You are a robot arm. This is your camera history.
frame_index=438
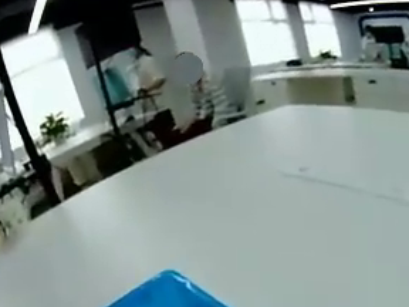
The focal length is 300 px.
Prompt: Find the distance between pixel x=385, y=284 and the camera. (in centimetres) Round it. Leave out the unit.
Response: 21

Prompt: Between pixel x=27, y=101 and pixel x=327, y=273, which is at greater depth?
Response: pixel x=27, y=101

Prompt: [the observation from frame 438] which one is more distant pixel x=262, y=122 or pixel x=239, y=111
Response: pixel x=239, y=111

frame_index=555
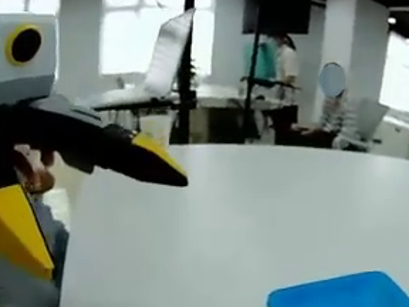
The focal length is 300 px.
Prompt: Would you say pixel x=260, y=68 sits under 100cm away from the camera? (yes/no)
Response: no

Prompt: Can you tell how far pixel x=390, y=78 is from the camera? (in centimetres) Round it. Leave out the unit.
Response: 446

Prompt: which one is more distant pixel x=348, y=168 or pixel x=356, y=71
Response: pixel x=356, y=71

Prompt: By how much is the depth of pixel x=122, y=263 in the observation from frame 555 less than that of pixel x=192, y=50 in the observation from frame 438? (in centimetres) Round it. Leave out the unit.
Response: 390

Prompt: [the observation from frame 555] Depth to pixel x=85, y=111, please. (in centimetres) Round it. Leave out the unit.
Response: 21

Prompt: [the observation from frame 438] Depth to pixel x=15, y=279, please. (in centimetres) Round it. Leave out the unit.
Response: 39

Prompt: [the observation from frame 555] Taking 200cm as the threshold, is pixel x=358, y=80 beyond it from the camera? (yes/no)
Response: yes

